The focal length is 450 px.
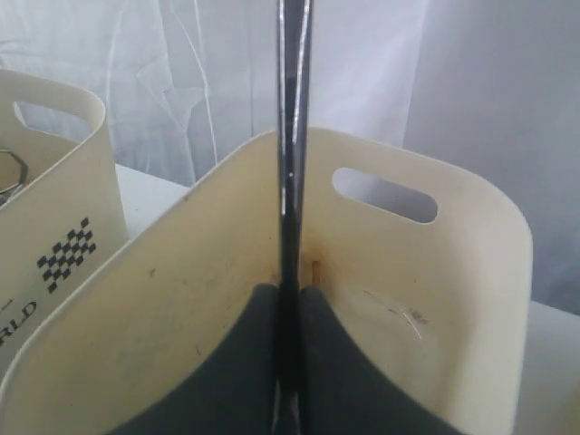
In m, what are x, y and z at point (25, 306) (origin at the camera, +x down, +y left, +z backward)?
(0.071, 0.170, -0.292)

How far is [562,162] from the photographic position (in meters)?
0.360

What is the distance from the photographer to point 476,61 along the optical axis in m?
0.338

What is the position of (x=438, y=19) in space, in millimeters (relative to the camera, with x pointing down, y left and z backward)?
(-130, -110, -330)

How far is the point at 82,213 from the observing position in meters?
0.315

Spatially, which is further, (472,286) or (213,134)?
(213,134)

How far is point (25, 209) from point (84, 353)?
10.2 cm

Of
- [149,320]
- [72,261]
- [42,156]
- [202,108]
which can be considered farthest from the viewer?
[202,108]

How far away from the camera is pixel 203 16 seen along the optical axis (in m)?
0.421

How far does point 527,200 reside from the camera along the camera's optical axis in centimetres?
39.2

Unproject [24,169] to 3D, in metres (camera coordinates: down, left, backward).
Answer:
(-0.024, 0.236, -0.403)

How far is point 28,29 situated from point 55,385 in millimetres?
475

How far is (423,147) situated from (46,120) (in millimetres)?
384

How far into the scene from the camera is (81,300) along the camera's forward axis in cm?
20.4

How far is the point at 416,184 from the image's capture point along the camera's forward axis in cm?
30.5

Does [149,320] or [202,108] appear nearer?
[149,320]

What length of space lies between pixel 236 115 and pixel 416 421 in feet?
1.440

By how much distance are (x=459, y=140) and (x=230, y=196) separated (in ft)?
0.678

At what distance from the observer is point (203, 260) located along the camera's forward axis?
0.976 ft

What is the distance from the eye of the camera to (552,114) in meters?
0.340

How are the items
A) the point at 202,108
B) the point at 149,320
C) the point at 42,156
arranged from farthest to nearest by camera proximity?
1. the point at 202,108
2. the point at 42,156
3. the point at 149,320

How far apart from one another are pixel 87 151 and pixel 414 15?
253 mm
